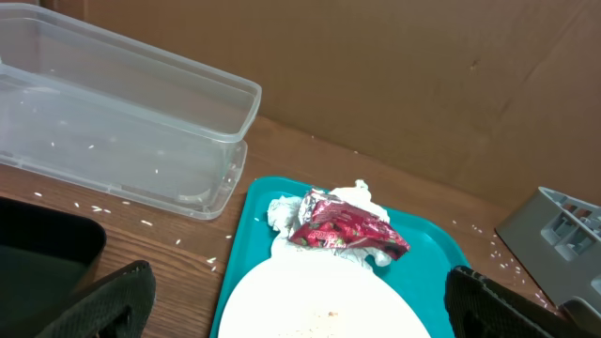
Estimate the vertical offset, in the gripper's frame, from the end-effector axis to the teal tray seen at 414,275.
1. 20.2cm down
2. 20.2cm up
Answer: 1. 20.2cm down
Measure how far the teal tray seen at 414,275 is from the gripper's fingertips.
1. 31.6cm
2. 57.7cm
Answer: 1. 31.6cm
